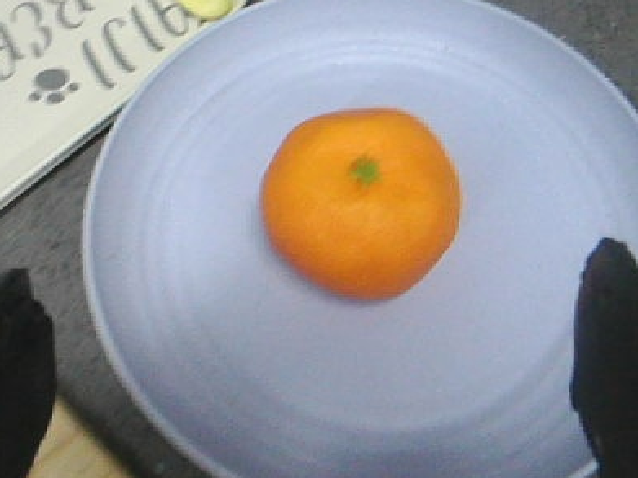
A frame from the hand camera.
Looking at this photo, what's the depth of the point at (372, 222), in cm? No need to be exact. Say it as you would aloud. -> Twenty-six centimetres
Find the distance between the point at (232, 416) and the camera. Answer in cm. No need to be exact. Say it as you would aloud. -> Twenty-nine centimetres
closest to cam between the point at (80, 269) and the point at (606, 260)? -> The point at (606, 260)
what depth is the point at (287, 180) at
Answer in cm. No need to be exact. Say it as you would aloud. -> Twenty-seven centimetres
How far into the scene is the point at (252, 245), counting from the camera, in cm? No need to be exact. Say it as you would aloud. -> Thirty-two centimetres
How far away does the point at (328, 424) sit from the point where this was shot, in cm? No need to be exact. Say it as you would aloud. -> Thirty centimetres
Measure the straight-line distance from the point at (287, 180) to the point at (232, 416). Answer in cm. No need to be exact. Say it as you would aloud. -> Nine centimetres
